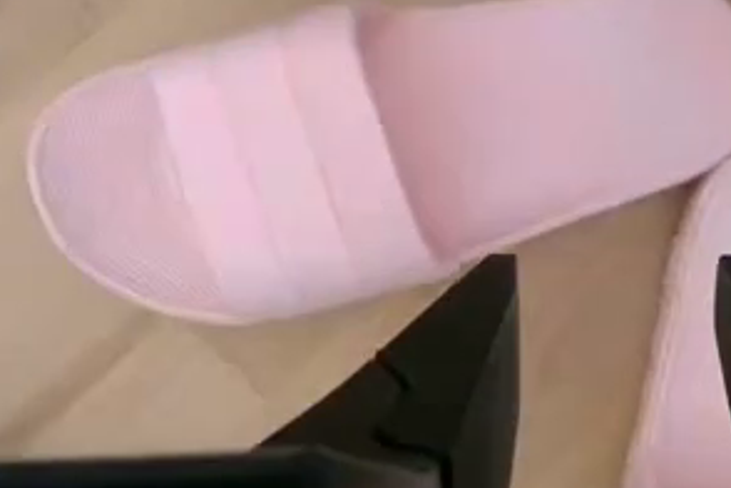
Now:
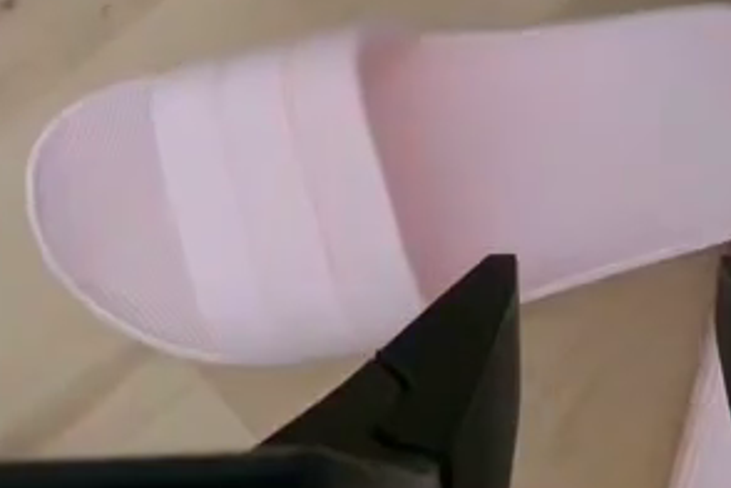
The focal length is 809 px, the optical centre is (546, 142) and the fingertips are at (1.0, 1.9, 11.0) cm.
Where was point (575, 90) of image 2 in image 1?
[539, 57]
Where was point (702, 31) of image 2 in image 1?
out of view
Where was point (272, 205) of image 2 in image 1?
[281, 172]
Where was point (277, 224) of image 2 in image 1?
[287, 189]
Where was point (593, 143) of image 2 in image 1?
[560, 101]
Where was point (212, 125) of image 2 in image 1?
[217, 104]
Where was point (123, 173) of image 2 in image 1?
[119, 156]
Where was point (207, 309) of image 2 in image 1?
[217, 275]
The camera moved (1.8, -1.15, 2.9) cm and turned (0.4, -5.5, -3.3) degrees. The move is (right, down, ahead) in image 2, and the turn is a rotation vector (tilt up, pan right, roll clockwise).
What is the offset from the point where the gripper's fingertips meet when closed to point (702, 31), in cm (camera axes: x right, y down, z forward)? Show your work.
Same point in image 1: out of view, so can't triangulate
Depth ~ 26.7 cm
Right of the camera = (x - centre x) * depth / focal length = (702 - 546) * 26.7 / 809 = 5.1 cm
Down from the camera = (y - centre y) * depth / focal length = (31 - 142) * 26.7 / 809 = -3.7 cm
From the fingertips = (right, down, depth) - fingertips = (5.1, -3.7, 26.7) - (1.0, 1.9, 11.0) = (4.1, -5.6, 15.7) cm
Is that point where the fingertips would close? no
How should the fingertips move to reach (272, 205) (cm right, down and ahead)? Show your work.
Same point in image 1: (281, 172)
Lens distortion: small
With the camera's turn undone = (281, 172) rotated by (-0.4, 5.5, 3.3) degrees = (363, 164)
Disparity in x = 363 - 272 = 91 px
Pixels from centre = 363 - 546 = -183 px
Depth = (focal length * move right - pixels from centre * move ahead) / disparity = (809 * 1.8 - (-183) * 2.9) / 91 = (1456.2 - (-530.7)) / 91 = 1986.9 / 91 = 21.8 cm
Right of the camera = (x - centre x) * depth / focal length = (272 - 546) * 21.8 / 809 = -7.4 cm
Down from the camera = (y - centre y) * depth / focal length = (205 - 142) * 21.8 / 809 = 1.7 cm
From the fingertips = (right, down, depth) - fingertips = (-7.4, 1.7, 21.8) - (1.0, 1.9, 11.0) = (-8.4, -0.2, 10.8) cm
Is that point where the fingertips would close? no
